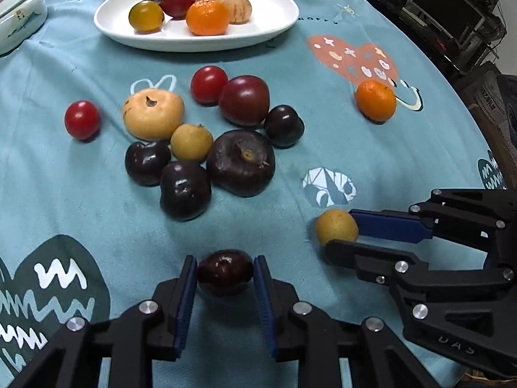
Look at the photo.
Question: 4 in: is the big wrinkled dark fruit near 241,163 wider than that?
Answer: no

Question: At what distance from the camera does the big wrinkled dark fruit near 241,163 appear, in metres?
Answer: Roughly 0.149 m.

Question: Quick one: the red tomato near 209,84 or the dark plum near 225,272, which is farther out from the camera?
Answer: The red tomato is the farther one.

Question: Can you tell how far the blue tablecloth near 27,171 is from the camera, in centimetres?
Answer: That's 15.4 cm.

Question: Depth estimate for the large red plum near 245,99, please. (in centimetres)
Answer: Approximately 16.0 cm.

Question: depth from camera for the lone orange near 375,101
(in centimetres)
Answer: 18.3 cm, roughly.

